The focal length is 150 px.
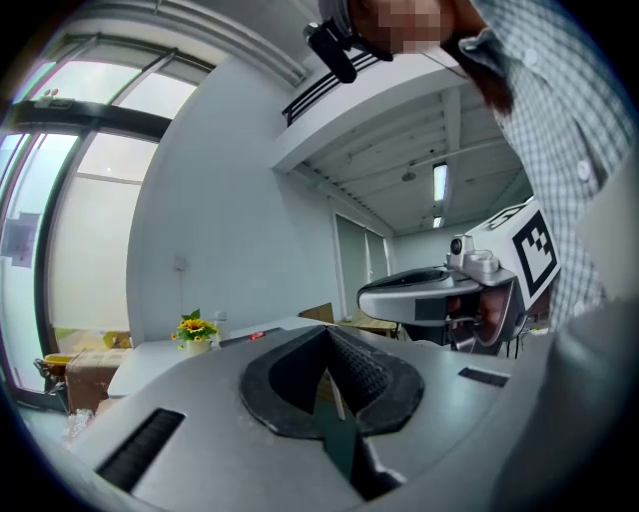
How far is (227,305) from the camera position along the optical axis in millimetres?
1020

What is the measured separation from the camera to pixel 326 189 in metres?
2.213

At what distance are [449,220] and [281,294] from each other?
15.948ft

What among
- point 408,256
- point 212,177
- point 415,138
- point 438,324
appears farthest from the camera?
point 408,256

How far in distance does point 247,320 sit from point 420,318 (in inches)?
51.87

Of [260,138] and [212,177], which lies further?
[260,138]

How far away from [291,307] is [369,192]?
2.405m

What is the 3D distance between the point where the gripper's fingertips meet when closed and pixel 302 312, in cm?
156.6

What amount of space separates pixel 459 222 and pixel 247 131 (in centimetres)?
543.8

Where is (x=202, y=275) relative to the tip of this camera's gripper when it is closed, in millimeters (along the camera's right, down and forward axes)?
(-875, 102, 813)

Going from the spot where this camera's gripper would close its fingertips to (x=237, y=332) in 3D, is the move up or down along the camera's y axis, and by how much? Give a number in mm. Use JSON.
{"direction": "down", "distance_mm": 484}

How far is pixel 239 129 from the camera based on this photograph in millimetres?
1248

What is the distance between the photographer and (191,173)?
2.960ft

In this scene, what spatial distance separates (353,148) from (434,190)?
145.8 centimetres

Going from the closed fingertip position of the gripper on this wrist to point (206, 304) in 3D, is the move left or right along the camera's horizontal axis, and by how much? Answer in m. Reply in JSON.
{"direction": "left", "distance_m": 0.840}

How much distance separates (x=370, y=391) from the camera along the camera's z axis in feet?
0.191

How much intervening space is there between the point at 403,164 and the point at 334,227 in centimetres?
143.1

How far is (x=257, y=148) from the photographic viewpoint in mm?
1415

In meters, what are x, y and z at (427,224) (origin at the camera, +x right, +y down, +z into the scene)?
(3.182, -0.889, 3.926)

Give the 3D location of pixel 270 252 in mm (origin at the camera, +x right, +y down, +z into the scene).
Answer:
(-497, -16, 1412)

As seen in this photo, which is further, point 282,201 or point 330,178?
point 330,178

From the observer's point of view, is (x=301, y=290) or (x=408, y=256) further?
(x=408, y=256)

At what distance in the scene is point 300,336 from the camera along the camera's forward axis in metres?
0.090

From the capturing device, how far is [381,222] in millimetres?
4000

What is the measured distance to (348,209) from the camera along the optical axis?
9.572 ft

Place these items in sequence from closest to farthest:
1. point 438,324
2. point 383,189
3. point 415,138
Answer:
point 438,324 → point 415,138 → point 383,189

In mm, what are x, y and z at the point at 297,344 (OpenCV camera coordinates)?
(-14, 53, 81)
